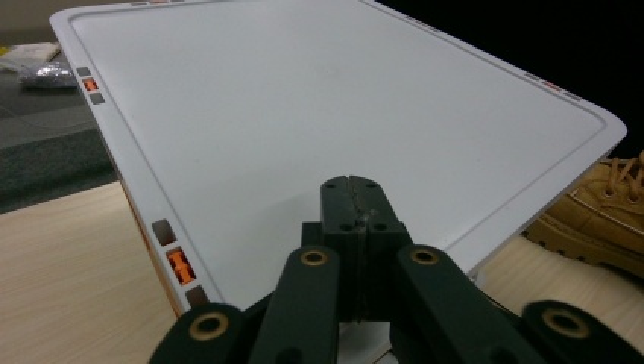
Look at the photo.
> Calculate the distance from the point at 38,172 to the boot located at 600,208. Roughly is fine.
146 centimetres.
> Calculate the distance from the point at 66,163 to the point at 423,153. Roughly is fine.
139 centimetres.
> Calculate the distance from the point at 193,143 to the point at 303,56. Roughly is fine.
11 centimetres.
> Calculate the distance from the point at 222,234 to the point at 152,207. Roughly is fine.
2 centimetres.
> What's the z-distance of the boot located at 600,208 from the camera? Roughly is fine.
30 centimetres.
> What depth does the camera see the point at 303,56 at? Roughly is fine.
20 centimetres.
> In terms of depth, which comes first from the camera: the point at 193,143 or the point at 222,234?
The point at 222,234.
